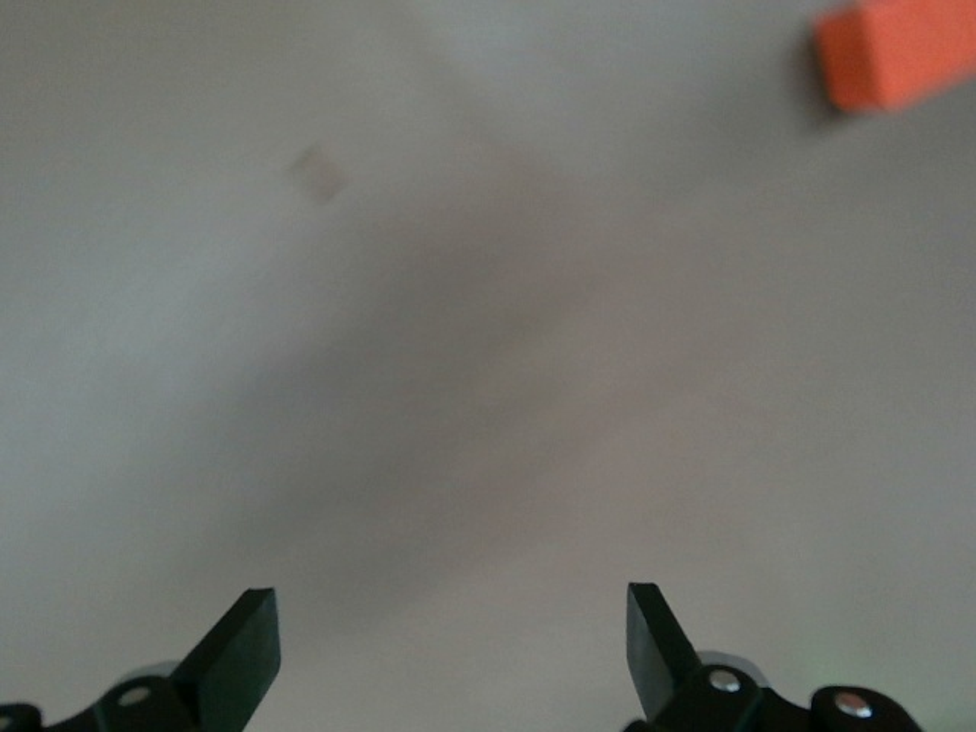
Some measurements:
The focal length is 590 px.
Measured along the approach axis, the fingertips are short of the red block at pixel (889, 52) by 13 cm.
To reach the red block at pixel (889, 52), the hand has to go right.
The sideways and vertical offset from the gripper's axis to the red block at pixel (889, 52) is 20 cm right and 20 cm up.
